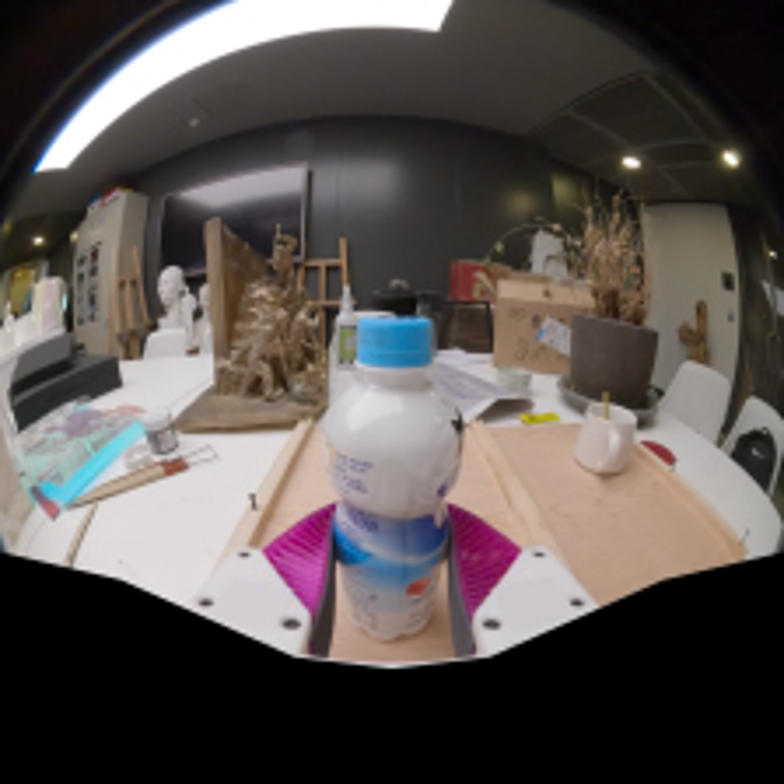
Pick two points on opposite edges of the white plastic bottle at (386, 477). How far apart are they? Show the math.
Actual span ≈ 4.4 cm
Endpoints: (334, 477), (456, 477)
Span in pixels = 456 - 334 = 122 px
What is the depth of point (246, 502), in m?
0.303
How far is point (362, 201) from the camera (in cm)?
218.7
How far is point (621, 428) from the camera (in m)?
0.313
